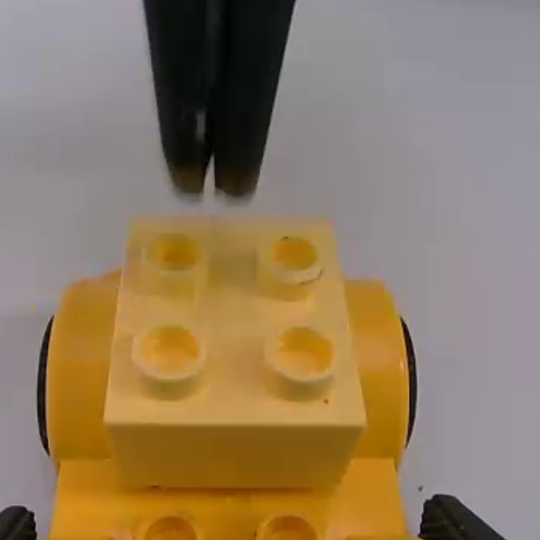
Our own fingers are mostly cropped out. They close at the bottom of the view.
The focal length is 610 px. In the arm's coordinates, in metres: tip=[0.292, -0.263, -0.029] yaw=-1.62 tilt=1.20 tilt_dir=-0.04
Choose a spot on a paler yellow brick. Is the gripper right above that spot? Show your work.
Paler yellow brick: pixel (234, 448)
Spot straight below the gripper: (226, 537)
Gap right in the image ≈ 0.002 m
Gap up in the image ≈ 0.003 m
Image right, in the arm's axes = (cos(yaw), sin(yaw)) = (cos(-1.62), sin(-1.62)) = (-0.049, -0.999)
Image up, in the arm's axes = (-sin(yaw), cos(yaw)) = (0.999, -0.049)
Move = gap right × image right + gap up × image up = 0.002 × (-0.049, -0.999) + 0.003 × (0.999, -0.049) = (0.003, -0.002) m
Goal = tip + move = (0.292, -0.263) + (0.003, -0.002) = (0.295, -0.265) m
Length of the move = √(0.003² + (-0.002)²) = 0.004 m
Lined up (within 0.02 m)? 0.004 < 0.02, so yes
